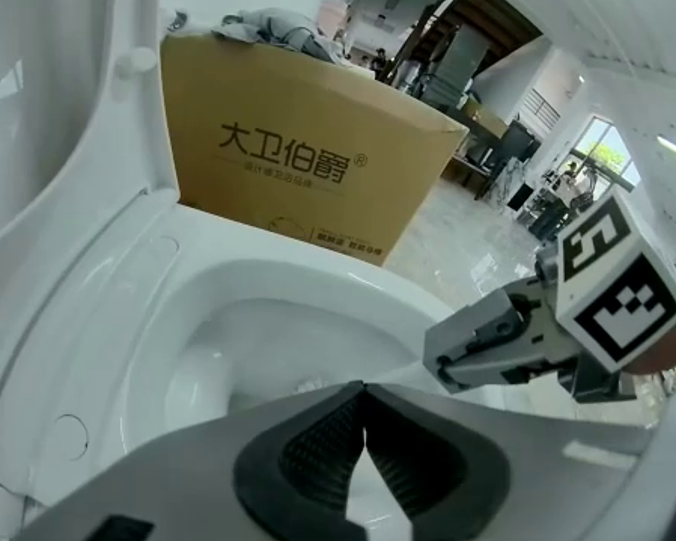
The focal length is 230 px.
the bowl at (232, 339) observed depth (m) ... 0.337
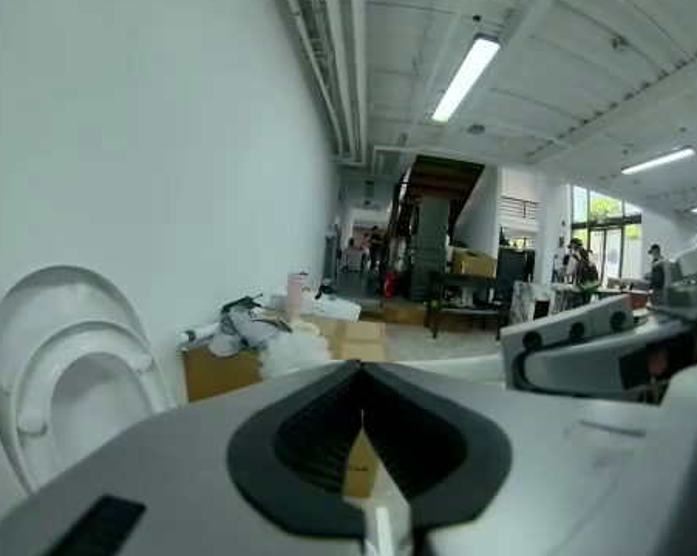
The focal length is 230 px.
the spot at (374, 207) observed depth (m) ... 4.511
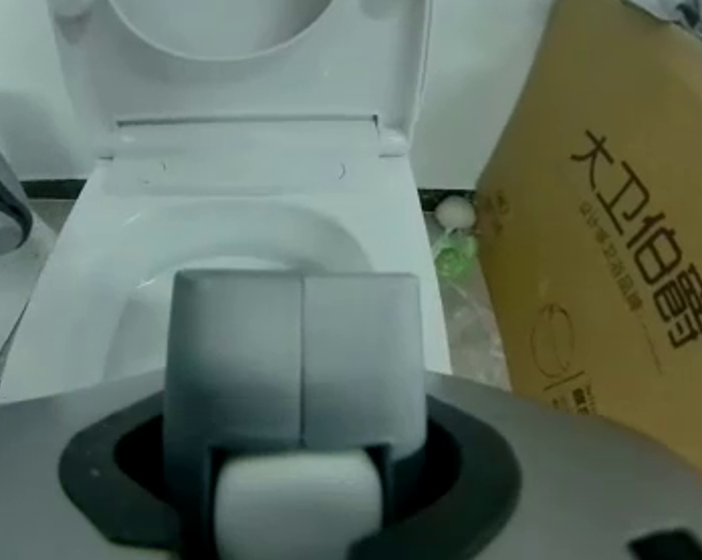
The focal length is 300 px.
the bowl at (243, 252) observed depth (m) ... 0.378
